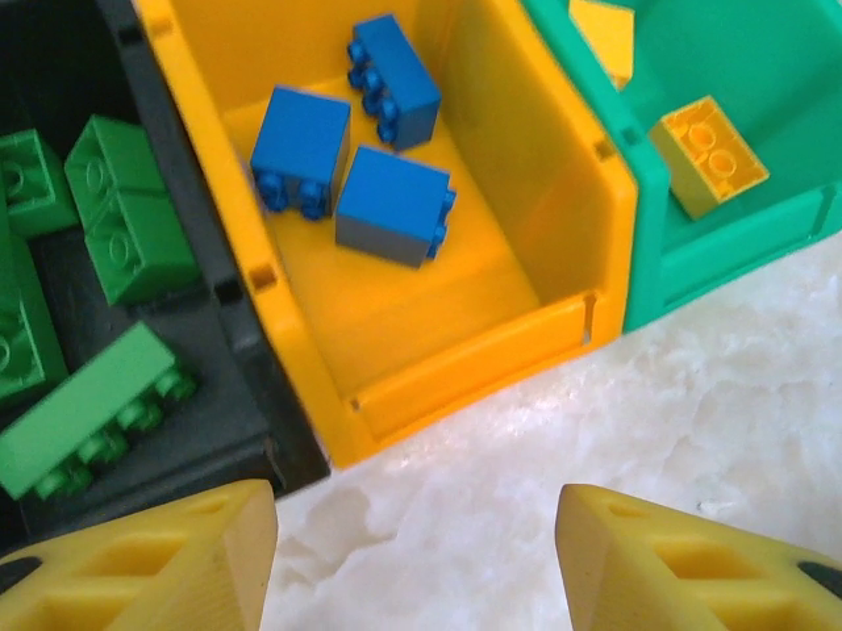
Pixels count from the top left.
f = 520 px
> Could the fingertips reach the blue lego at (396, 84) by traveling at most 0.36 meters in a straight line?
Yes
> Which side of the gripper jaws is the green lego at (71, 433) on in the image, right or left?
Left
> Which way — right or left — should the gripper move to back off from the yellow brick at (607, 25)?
Left
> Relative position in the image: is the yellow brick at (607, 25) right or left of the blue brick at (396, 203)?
Right
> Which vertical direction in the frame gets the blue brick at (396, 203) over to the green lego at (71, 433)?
Down
